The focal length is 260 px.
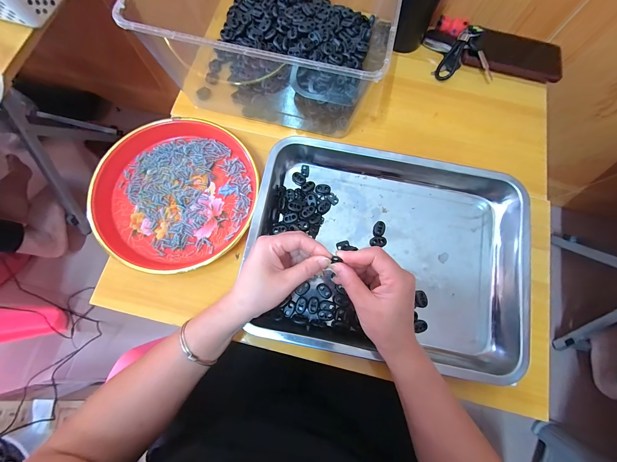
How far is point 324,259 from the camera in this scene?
0.278 meters

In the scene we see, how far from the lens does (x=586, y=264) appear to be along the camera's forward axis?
2.823ft

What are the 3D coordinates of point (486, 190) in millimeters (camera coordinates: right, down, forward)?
(258, -58, 378)

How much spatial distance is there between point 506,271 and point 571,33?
501 mm

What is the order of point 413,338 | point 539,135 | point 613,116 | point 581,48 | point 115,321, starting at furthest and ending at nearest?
point 115,321, point 613,116, point 581,48, point 539,135, point 413,338

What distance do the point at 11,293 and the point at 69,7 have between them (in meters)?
0.907

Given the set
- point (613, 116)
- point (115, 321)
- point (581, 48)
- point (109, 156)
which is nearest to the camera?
point (109, 156)

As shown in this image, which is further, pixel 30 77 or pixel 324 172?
pixel 30 77

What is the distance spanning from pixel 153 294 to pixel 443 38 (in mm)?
647

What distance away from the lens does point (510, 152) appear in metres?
0.414

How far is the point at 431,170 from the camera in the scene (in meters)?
0.374

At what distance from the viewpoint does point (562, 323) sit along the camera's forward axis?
0.893 metres

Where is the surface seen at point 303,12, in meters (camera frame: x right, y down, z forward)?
(-0.008, -0.379, 0.454)

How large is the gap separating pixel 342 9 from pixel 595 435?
1.443 meters

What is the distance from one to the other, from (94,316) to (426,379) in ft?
3.125

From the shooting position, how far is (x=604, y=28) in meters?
0.473

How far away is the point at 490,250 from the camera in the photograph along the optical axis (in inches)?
14.50

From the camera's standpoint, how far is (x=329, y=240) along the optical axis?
372 millimetres

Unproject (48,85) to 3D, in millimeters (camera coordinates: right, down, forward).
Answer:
(-885, -498, 894)

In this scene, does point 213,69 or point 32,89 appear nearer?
point 213,69

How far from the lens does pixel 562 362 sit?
0.872m

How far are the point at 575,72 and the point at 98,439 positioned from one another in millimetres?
949
